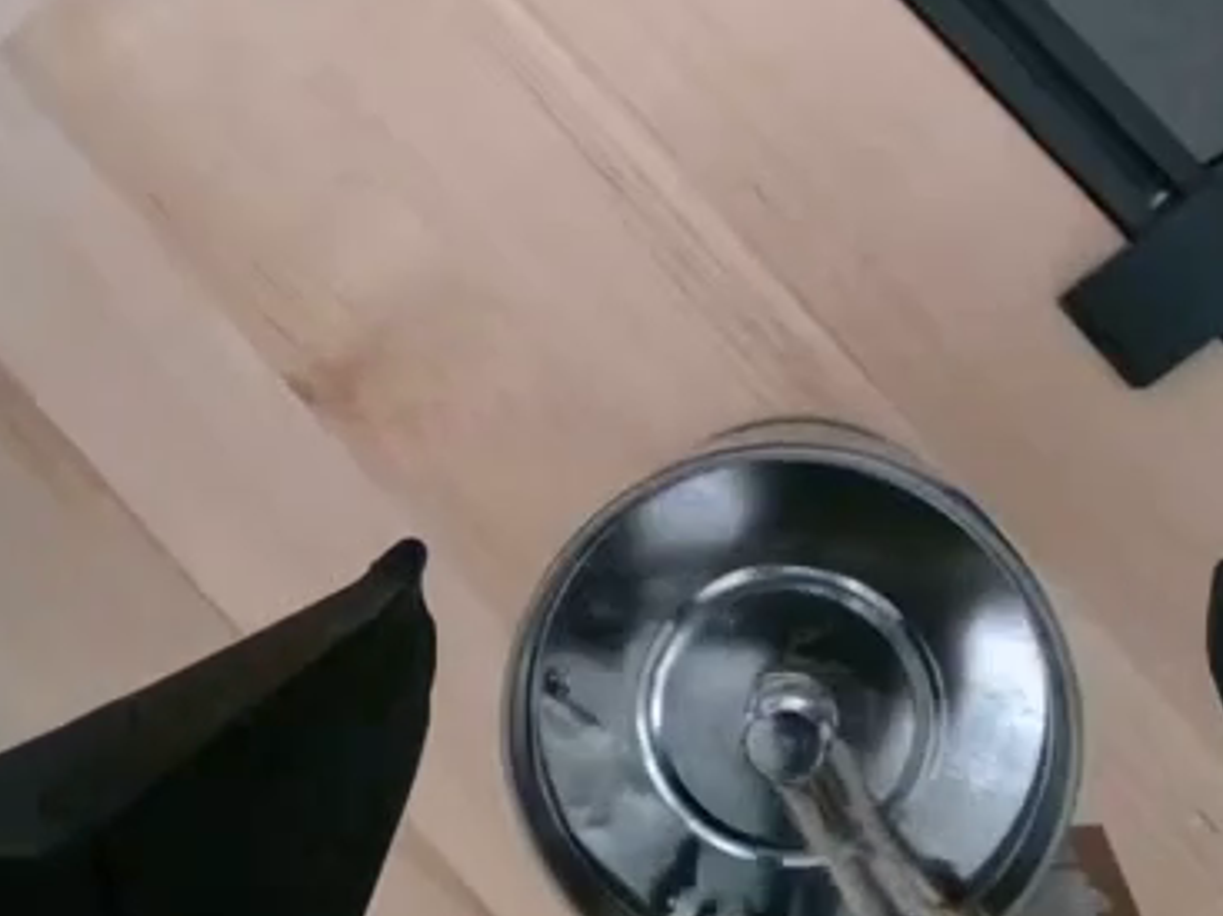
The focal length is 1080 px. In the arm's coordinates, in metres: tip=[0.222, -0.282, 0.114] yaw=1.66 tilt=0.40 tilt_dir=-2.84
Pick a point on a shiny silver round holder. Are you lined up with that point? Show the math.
Shiny silver round holder: pixel (791, 704)
Where the gripper would land: (839, 587)
Error right in the picture: about -0.006 m
Error up in the picture: about -0.014 m
Picture right, in the arm's axes = (cos(yaw), sin(yaw)) = (cos(1.66), sin(1.66)) = (-0.089, 0.996)
Picture up, in the arm's axes = (-sin(yaw), cos(yaw)) = (-0.996, -0.089)
Move = error right * picture right + error up * picture up = -0.006 * (-0.089, 0.996) + (-0.014) * (-0.996, -0.089) = (0.014, -0.005) m
Target = tip + move = (0.222, -0.282) + (0.014, -0.005) = (0.236, -0.287) m
Length of the move = sqrt(0.014^2 + (-0.005)^2) = 0.015 m
Lined up (within 0.02 m)? 0.015 < 0.02, so yes
